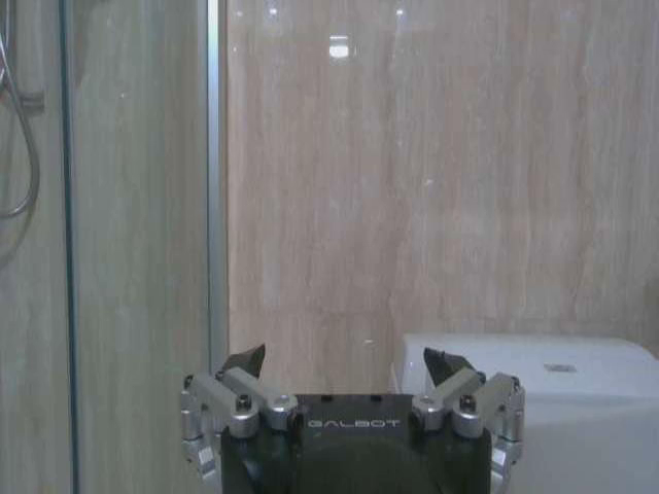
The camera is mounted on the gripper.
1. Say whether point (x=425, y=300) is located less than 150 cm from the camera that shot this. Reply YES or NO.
YES
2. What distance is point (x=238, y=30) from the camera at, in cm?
Roughly 75 cm.
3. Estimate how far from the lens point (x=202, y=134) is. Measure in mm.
731 mm.
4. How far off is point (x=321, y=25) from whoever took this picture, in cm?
The depth is 74 cm.
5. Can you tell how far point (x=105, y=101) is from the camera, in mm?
Roughly 747 mm.
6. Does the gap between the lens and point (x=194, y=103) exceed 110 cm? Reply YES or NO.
NO
